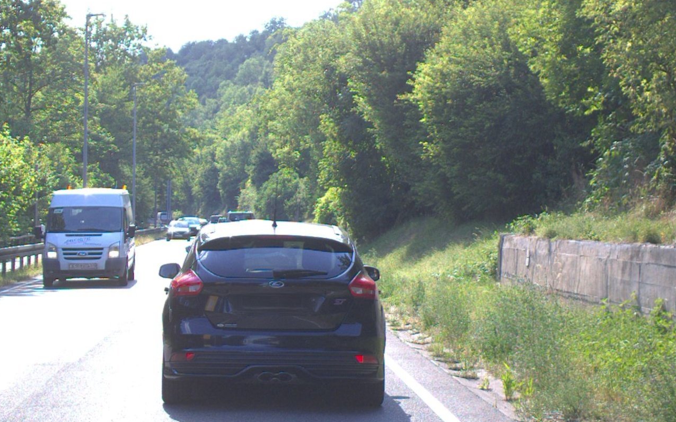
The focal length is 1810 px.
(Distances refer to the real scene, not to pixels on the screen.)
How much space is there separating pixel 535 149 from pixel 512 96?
2530 millimetres

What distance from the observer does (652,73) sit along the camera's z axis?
1128 inches

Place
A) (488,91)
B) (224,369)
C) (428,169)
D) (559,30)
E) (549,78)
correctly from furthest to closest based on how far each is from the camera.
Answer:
(428,169) → (488,91) → (549,78) → (559,30) → (224,369)

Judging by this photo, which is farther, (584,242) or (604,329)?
(584,242)

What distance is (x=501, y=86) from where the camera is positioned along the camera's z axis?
146 feet

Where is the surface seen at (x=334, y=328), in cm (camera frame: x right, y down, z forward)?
(-3, 88, 1365)

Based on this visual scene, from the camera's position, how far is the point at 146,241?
145 ft

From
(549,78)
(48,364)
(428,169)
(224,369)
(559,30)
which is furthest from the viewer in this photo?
(428,169)

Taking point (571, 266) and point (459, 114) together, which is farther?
point (459, 114)

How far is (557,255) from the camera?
27838 millimetres

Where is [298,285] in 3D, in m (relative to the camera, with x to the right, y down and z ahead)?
(-0.30, 0.56, 13.59)

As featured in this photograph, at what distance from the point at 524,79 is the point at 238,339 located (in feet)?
98.2

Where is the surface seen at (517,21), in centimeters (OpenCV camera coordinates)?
(442, -463, 4491)

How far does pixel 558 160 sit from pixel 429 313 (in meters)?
18.2

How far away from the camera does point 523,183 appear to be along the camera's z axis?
4460 centimetres

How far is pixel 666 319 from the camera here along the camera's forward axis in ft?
63.4

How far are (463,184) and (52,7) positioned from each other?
13584mm

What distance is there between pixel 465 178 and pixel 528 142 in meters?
3.17

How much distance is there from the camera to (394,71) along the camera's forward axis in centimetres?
5281

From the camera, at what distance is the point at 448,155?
49.0 metres

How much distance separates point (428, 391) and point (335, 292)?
2441 millimetres

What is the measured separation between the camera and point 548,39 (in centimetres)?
4309
